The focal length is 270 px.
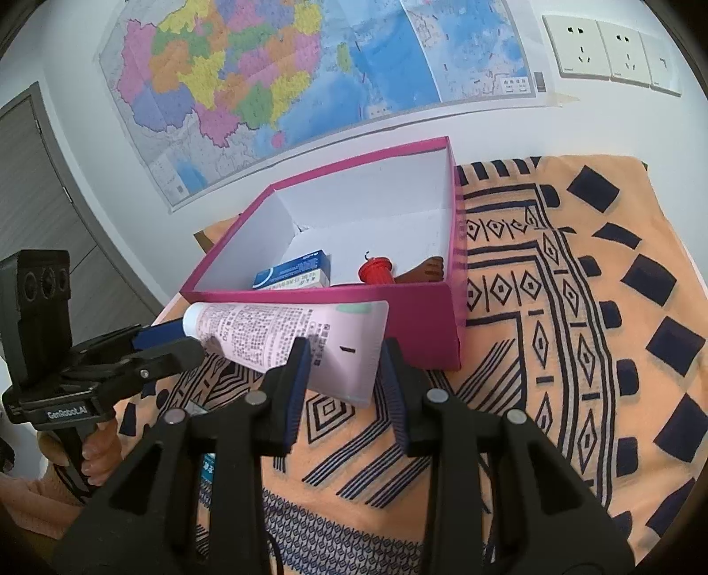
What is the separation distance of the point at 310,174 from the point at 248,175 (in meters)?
0.193

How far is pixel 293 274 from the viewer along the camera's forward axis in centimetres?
34.4

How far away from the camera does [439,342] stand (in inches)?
6.99

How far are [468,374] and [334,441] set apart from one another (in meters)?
0.122

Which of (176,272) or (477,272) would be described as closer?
(477,272)

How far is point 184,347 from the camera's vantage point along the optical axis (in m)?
0.133

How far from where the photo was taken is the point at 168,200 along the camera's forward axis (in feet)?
2.222

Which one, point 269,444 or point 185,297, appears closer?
point 269,444

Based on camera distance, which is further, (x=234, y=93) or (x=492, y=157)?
(x=234, y=93)

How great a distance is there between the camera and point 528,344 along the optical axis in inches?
7.22

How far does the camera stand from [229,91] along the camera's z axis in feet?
1.226

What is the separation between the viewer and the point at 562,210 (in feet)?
0.846

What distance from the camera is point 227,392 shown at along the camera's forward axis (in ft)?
0.910

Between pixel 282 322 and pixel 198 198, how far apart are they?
0.630m

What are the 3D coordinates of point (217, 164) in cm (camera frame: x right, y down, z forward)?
(-27.2, -24.6, 51.0)

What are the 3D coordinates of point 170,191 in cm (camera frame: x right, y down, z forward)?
(-49.6, -24.9, 64.1)

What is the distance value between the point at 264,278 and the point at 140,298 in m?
1.307
